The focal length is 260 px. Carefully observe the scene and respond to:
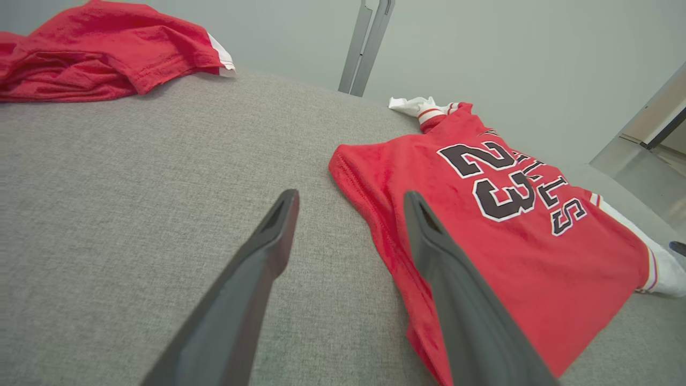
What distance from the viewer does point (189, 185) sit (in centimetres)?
19.4

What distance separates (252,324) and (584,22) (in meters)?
1.018

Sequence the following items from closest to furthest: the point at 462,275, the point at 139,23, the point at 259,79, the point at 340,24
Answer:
the point at 462,275 < the point at 139,23 < the point at 259,79 < the point at 340,24

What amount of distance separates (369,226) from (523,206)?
0.508 feet

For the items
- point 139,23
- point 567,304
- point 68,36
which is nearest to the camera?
point 567,304

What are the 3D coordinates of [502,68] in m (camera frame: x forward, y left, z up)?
(0.739, -0.461, 0.335)

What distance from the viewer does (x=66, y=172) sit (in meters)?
0.174

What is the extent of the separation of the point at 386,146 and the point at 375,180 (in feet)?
0.223

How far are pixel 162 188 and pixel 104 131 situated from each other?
8.8cm

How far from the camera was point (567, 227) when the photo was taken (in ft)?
0.857

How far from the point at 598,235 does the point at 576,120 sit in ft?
2.797

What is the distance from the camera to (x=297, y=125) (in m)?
0.293

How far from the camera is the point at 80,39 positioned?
23.3cm

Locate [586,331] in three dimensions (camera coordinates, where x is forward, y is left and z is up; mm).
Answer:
(184, -181, -109)

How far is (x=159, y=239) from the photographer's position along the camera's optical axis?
0.528ft

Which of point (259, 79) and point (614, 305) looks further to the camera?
point (259, 79)

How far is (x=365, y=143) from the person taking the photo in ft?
0.998

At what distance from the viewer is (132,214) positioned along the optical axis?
16.6 centimetres

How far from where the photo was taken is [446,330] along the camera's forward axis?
6.8cm

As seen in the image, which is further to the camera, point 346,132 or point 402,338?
point 346,132

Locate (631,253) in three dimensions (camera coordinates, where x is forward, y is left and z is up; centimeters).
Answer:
(25.4, -29.7, -7.1)

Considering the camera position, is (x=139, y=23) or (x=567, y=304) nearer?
(x=567, y=304)

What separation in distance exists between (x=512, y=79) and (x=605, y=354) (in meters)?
0.781
